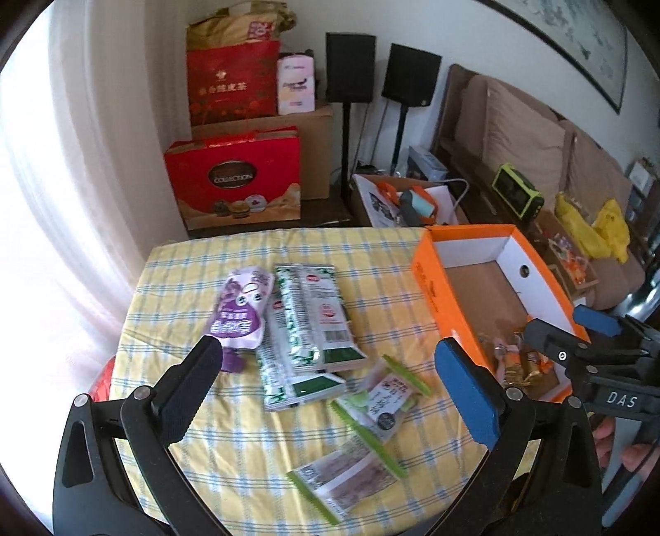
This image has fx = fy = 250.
What's the range from the camera to pixel column 185, row 73 (cm)?
Roughly 39.9 cm.

Based on this photo, what's the distance between pixel column 149, row 259 and pixel column 453, row 137 (cm)?
Best guess: 114.0 cm.

When you look at this picture and think about how far things are from the camera, which would you say is nearer, pixel column 367, row 208 or pixel column 356, row 104?
pixel column 367, row 208

Pixel column 290, row 62 is further than pixel column 149, row 259 by how much (cm)?
14.7 cm more distance.

What distance separates pixel column 168, row 359 from the camera (cm)?
Pixel column 168, row 359 sits about 23.0 cm away.

what is distance of pixel column 453, row 137 to the camera
Answer in cm.
Its depth is about 90.3 cm.

Estimate the true distance between pixel column 168, row 359 and pixel column 356, row 104. Answer in cm.
That's roughly 100.9 cm.

